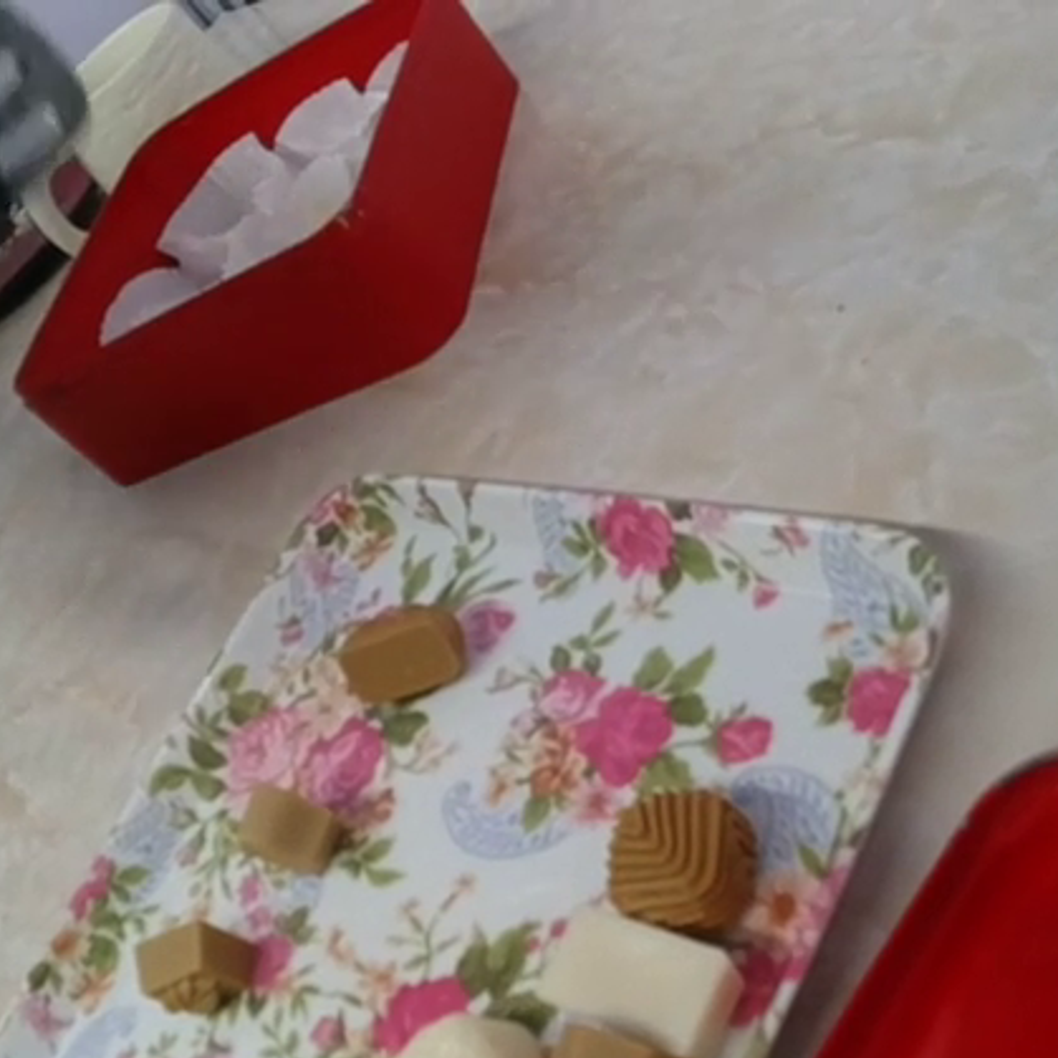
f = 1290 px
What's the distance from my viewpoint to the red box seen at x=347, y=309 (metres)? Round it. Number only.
0.42

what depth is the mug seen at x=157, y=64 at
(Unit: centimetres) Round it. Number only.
60

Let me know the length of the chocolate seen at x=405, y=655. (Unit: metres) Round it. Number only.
0.03

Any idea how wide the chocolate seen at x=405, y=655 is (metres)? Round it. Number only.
0.02

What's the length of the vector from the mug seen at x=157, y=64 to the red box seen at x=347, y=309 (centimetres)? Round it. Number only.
27

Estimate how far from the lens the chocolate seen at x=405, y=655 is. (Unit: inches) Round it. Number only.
13

